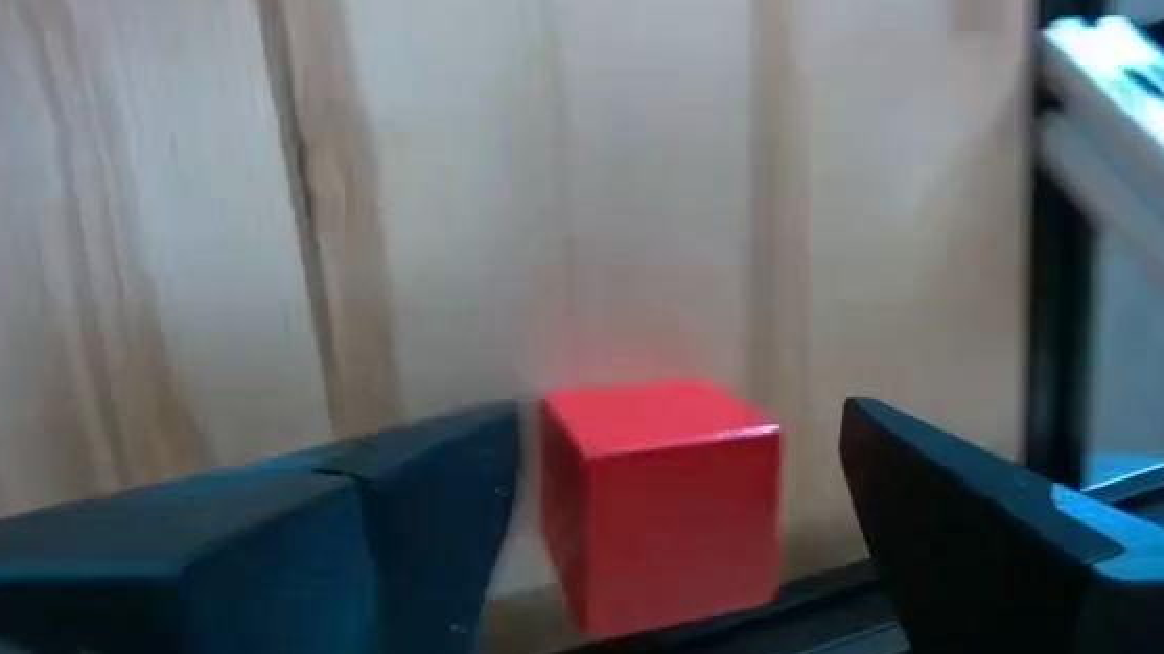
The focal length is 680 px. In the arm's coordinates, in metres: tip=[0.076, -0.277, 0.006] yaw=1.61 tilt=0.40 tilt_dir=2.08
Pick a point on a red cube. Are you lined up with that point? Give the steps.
Red cube: at (661, 496)
Going straight down, the gripper lands at: (681, 432)
Error right in the picture ≈ -0.011 m
Error up in the picture ≈ -0.002 m
Picture right, in the arm's axes = (cos(yaw), sin(yaw)) = (cos(1.61), sin(1.61)) = (-0.039, 0.999)
Picture up, in the arm's axes = (-sin(yaw), cos(yaw)) = (-0.999, -0.039)
Move = error right * picture right + error up * picture up = -0.011 * (-0.039, 0.999) + (-0.002) * (-0.999, -0.039) = (0.002, -0.011) m
New position = tip + move = (0.076, -0.277) + (0.002, -0.011) = (0.078, -0.288) m
Length of the move = sqrt(0.002^2 + (-0.011)^2) = 0.011 m
Lined up (within 0.02 m)? 0.011 < 0.02, so yes
